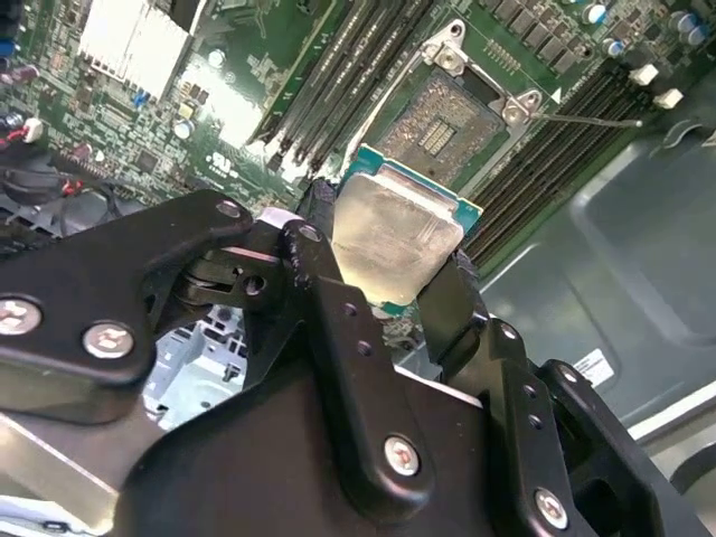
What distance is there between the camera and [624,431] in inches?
3.93

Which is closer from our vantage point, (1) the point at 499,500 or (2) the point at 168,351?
(1) the point at 499,500

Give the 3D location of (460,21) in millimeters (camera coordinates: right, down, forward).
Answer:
(52, -121, 218)

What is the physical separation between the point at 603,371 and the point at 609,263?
0.06 metres

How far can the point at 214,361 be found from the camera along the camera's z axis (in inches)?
9.62

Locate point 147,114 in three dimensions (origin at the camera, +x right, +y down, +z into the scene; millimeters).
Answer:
(-119, -86, 250)

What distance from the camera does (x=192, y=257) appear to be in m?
0.09

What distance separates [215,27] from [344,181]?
0.11 meters

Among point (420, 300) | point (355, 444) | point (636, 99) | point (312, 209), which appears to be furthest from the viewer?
point (636, 99)

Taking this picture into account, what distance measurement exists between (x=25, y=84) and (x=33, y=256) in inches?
9.61

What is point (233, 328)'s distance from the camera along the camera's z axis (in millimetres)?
338

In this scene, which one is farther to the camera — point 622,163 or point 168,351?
point 168,351

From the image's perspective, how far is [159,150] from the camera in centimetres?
26.2

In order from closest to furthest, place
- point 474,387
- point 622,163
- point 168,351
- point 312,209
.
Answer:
1. point 474,387
2. point 312,209
3. point 622,163
4. point 168,351

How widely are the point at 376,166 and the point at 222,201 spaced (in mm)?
49

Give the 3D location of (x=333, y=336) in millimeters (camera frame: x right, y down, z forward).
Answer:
(-4, 12, 77)

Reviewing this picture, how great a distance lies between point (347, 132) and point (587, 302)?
6.14 inches

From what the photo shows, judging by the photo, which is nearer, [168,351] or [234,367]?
[234,367]

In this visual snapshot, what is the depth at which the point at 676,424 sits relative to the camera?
0.514 feet

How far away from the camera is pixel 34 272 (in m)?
0.06

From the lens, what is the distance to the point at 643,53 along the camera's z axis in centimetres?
21.2

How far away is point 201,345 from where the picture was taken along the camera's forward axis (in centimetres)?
25.1

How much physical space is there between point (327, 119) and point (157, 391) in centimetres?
19.0
